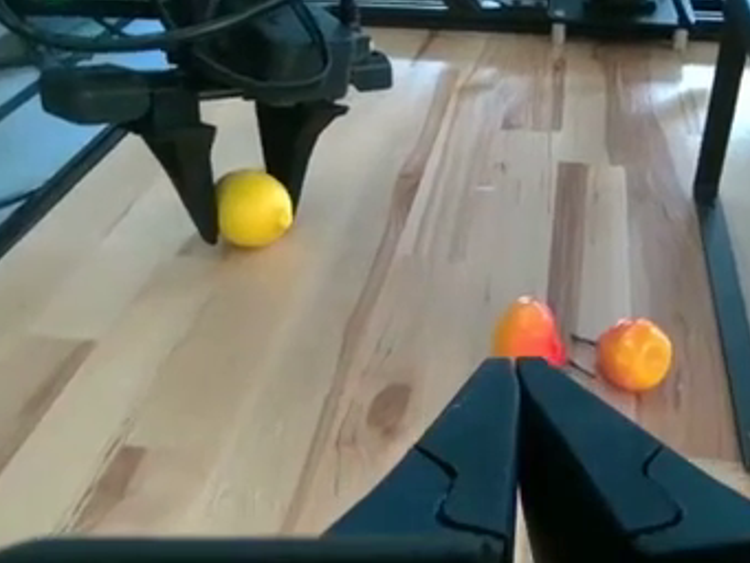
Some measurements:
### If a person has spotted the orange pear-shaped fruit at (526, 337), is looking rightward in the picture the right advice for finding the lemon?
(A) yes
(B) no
(B)

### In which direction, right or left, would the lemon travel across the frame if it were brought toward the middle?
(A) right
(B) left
(A)

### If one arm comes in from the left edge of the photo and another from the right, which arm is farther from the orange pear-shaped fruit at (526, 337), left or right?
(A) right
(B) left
(B)

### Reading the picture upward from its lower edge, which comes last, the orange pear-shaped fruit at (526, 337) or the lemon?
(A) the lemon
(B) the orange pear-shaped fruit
(A)

